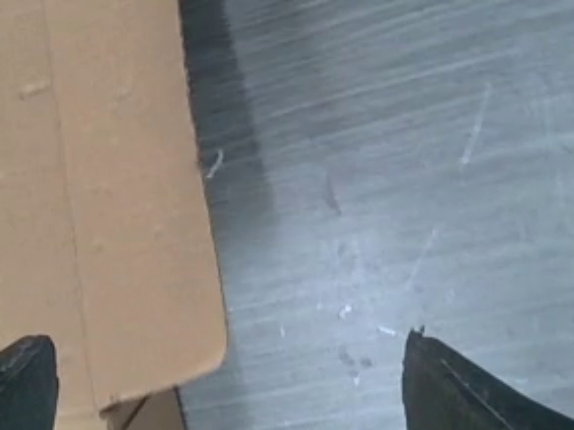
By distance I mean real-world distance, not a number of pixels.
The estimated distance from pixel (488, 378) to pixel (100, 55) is 186 mm.
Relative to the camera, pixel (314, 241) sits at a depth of 293 mm.
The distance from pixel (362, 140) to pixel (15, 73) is 122 mm.
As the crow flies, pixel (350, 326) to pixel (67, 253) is 109 mm.
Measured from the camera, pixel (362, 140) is 282 mm away.
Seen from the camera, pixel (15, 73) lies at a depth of 268 mm.
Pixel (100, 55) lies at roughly 260 mm from the camera.
